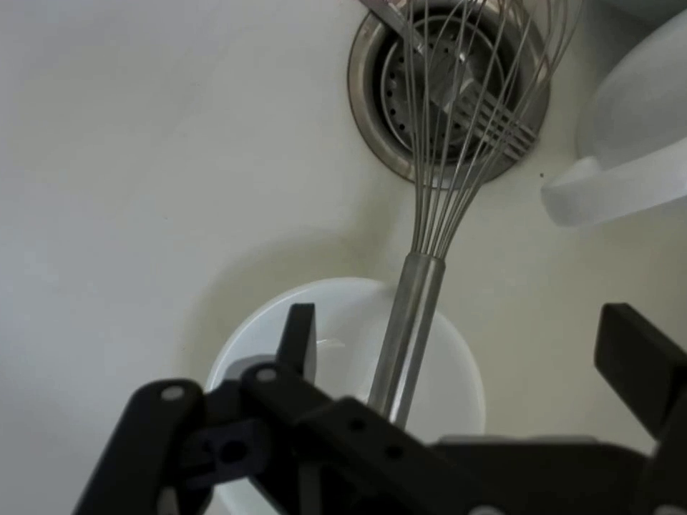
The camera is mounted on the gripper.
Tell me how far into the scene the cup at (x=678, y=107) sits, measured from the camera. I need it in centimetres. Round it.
18 cm
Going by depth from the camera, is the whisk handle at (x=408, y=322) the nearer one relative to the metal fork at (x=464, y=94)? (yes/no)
yes
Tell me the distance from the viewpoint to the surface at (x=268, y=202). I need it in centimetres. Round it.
27 cm
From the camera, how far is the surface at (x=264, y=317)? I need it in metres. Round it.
0.24 m
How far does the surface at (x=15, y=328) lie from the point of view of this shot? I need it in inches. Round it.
10 in
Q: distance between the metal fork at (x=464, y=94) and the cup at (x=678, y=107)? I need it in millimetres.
112 mm
